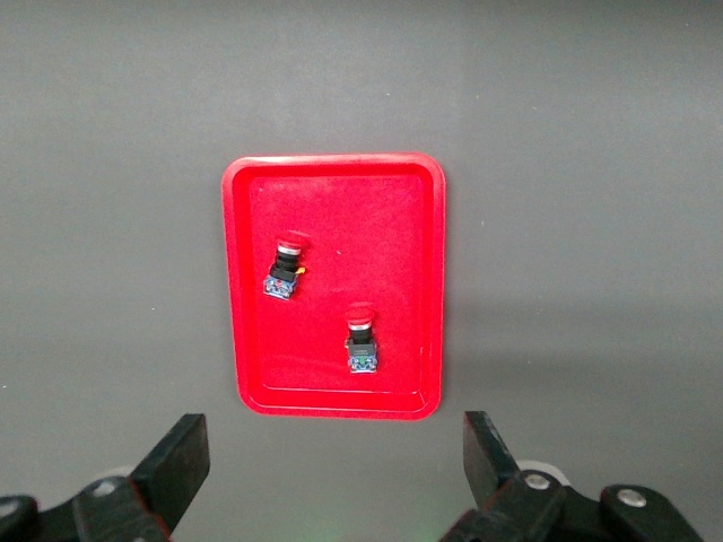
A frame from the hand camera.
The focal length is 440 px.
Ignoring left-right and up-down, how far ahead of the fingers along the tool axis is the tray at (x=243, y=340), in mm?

around 407 mm

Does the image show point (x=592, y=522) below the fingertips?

yes

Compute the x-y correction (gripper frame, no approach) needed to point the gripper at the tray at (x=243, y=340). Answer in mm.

left: 150 mm, down: 59 mm

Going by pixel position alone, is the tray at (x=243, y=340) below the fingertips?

no

